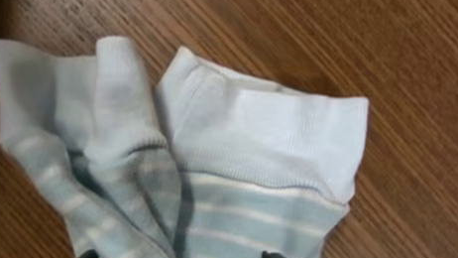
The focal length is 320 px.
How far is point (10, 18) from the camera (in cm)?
11.6
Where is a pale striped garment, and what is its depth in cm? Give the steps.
Position in the image: (212, 190)
Opposite edges: (33, 182), (353, 182)
Size in the image = 353 - 33 = 320 px
Real size ≈ 10.3 cm
Depth = focal length * real size / size in the image = 320 * 10.3 / 320 = 10.3 cm
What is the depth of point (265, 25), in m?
0.116
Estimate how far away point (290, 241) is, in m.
0.109
